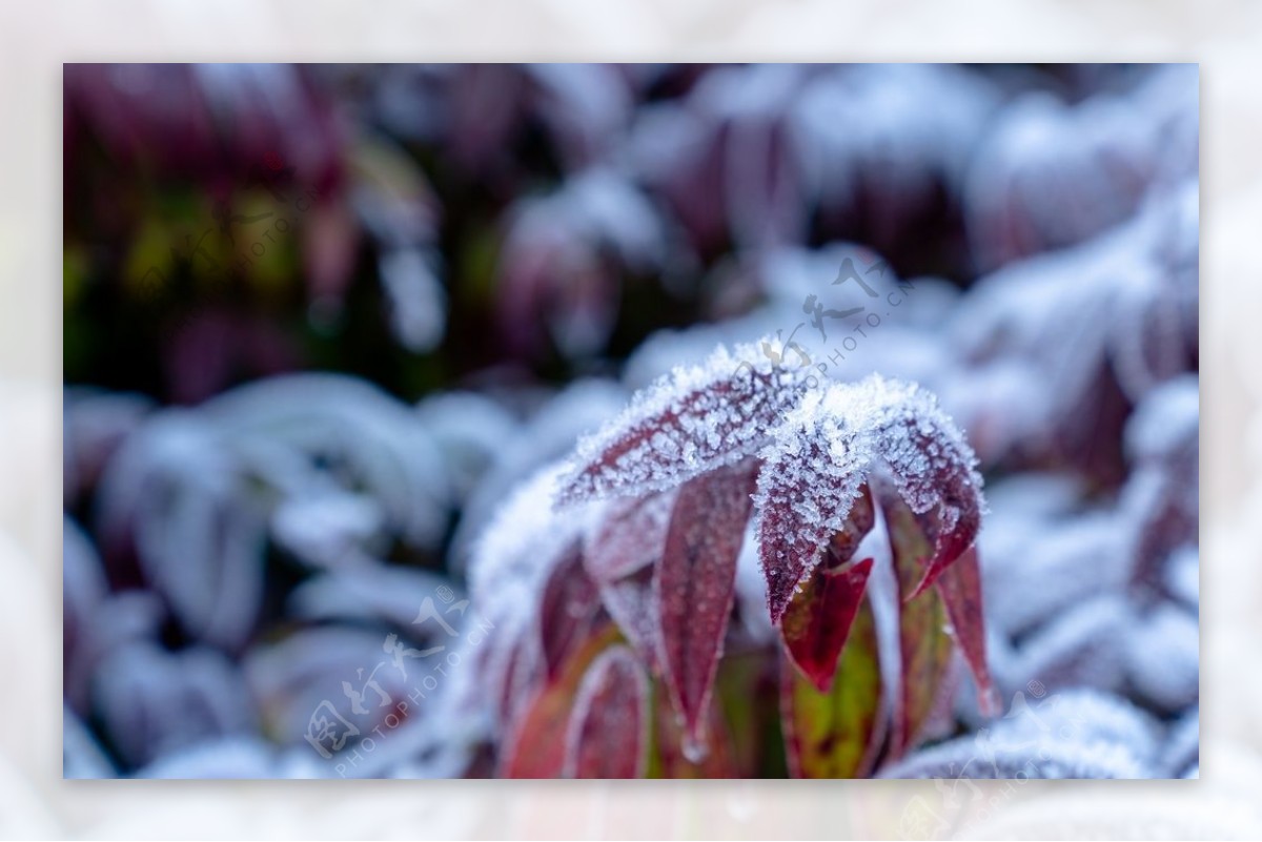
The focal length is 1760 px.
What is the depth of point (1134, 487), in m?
0.291
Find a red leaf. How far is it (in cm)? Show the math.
Position in the image: (699, 589)
Edge pixels: (684, 751), (717, 470)
Span in pixels = √((717 - 684)² + (751 - 470)²) = 283 px
Real span ≈ 4.5 cm
Distance = focal length × real span / span in pixels = 1760 × 4.5 / 283 = 28.0 cm
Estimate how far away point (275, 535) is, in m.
0.290
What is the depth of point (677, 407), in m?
0.283
